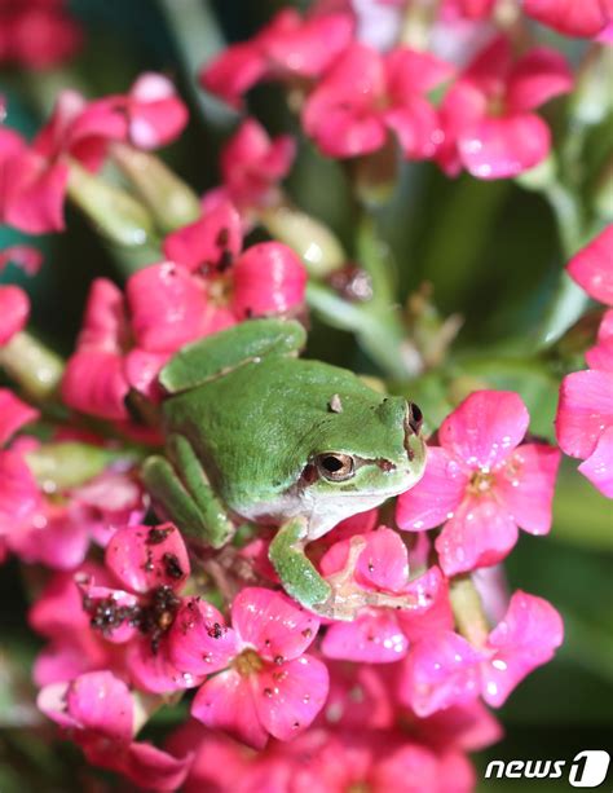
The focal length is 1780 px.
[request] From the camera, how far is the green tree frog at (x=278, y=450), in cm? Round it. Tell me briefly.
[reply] Measured from the camera, the green tree frog at (x=278, y=450) is 17 cm away.
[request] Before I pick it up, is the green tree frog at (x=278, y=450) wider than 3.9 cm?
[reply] No
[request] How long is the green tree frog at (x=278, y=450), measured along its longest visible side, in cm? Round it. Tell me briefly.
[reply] At full length, the green tree frog at (x=278, y=450) measures close to 3 cm.
